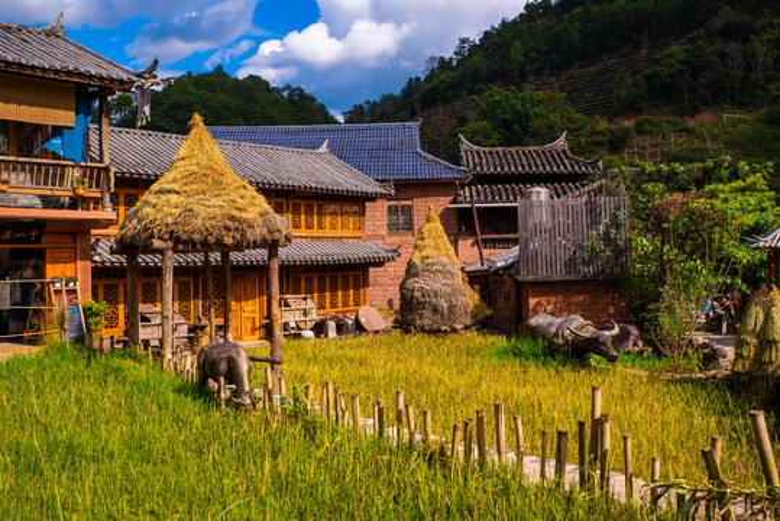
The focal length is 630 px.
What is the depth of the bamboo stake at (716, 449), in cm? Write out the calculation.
Opposite edges: (719, 436), (717, 462)
Actual span ≈ 15.9 cm
Apparent span = √((719 - 717)² + (462 - 436)²) = 26 px
Distance = focal length · actual span / apparent span = 630 · 15.9 / 26 = 385.3 cm
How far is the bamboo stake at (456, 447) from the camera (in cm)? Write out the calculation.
Opposite edges: (457, 422), (453, 465)
Actual span ≈ 32.4 cm
Apparent span = √((457 - 453)² + (465 - 422)²) = 43 px
Distance = focal length · actual span / apparent span = 630 · 32.4 / 43 = 474.7 cm
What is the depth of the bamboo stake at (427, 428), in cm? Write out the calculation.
Opposite edges: (427, 409), (428, 443)
Actual span ≈ 27.4 cm
Apparent span = √((428 - 427)² + (443 - 409)²) = 34 px
Distance = focal length · actual span / apparent span = 630 · 27.4 / 34 = 507.7 cm
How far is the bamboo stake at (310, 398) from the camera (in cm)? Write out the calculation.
Opposite edges: (308, 384), (310, 412)
Actual span ≈ 28.3 cm
Apparent span = √((310 - 308)² + (412 - 384)²) = 28 px
Distance = focal length · actual span / apparent span = 630 · 28.3 / 28 = 636.8 cm
